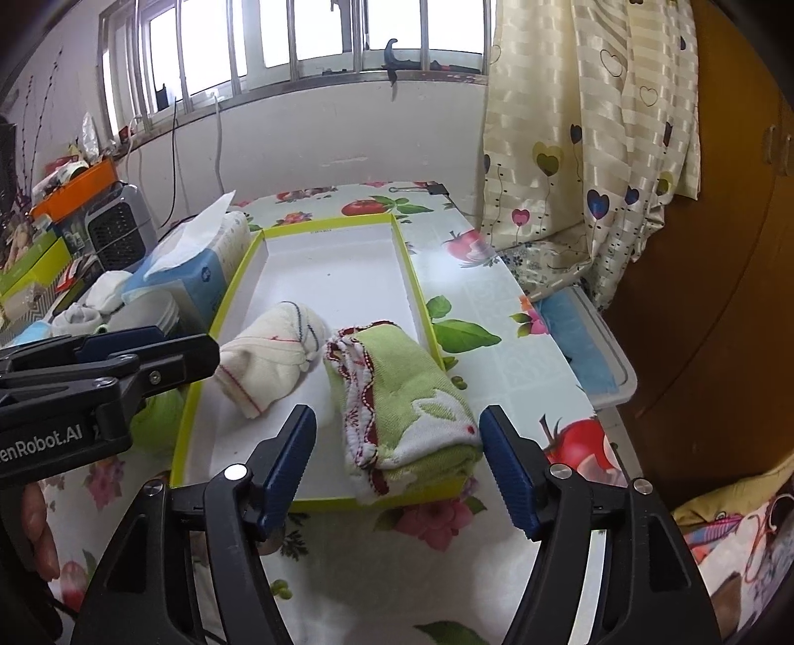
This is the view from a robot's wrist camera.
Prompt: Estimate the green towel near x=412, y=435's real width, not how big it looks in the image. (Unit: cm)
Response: Close to 5.0 cm.

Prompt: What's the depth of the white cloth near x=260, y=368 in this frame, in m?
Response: The white cloth near x=260, y=368 sits about 0.158 m away.

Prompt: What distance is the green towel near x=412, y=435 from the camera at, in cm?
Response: Depth: 10.8 cm.

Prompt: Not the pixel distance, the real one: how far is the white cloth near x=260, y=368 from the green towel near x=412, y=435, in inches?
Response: Estimated: 3.8 in.

